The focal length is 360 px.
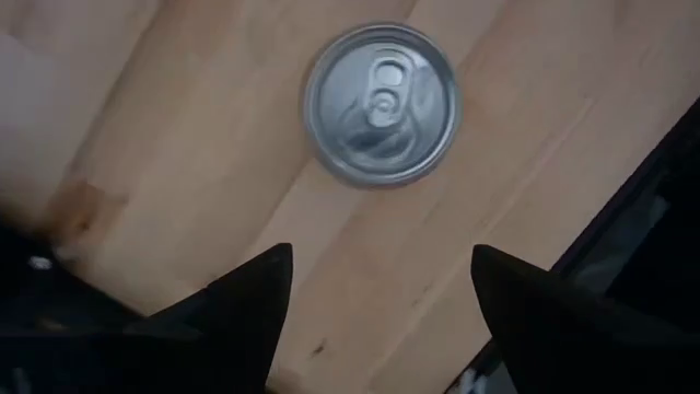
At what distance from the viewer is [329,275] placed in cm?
27.3

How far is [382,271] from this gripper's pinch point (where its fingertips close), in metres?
0.17

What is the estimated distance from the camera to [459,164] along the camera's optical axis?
0.852 ft

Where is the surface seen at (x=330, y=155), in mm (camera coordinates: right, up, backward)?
(-15, 32, -255)

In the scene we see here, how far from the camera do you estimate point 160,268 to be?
266 millimetres

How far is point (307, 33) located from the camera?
0.24 metres

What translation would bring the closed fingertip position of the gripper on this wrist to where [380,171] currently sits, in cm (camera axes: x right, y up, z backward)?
(1.0, 4.0, -14.9)

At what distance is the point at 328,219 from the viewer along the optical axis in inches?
10.40

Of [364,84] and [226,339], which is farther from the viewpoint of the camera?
[364,84]

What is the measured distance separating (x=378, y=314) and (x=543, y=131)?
0.608 ft

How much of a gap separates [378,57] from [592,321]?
21.7 cm

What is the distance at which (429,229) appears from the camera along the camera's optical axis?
0.27 m

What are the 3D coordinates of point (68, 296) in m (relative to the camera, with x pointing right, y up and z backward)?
(-0.204, -0.069, -0.252)

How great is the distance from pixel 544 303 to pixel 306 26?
22.5 cm

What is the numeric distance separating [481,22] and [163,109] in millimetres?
227

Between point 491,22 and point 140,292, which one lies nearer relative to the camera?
point 491,22

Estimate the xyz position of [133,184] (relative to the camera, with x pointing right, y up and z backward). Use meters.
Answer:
(-0.157, 0.012, -0.252)

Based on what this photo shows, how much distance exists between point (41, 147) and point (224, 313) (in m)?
0.27

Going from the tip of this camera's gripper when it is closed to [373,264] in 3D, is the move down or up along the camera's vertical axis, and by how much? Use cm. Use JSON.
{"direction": "down", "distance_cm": 3.0}

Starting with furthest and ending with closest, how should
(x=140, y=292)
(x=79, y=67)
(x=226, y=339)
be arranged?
1. (x=140, y=292)
2. (x=79, y=67)
3. (x=226, y=339)

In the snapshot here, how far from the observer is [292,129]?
9.82 inches

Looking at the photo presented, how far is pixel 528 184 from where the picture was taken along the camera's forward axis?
0.27 meters

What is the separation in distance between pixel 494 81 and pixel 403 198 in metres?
0.10

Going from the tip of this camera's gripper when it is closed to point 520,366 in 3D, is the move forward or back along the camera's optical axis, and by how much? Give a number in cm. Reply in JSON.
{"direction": "back", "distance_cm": 2.7}

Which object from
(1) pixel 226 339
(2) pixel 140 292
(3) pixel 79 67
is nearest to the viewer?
(1) pixel 226 339

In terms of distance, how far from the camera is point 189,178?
253 mm

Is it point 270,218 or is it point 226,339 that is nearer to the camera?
point 226,339
